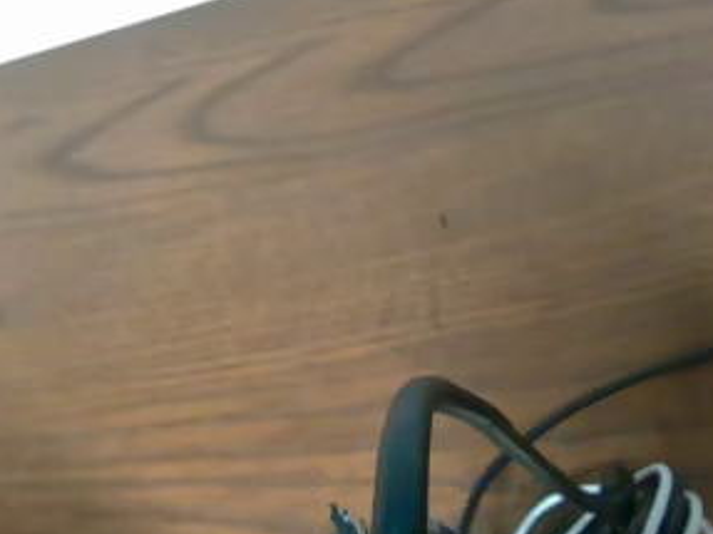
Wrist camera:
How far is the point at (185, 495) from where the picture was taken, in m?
0.356 m
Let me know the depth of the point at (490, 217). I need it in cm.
38.4 cm
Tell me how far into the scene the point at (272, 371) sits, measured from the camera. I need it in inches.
14.8 in
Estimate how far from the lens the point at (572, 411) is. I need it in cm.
32.4 cm
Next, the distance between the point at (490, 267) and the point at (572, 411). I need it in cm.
7.9 cm
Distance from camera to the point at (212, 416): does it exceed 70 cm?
No
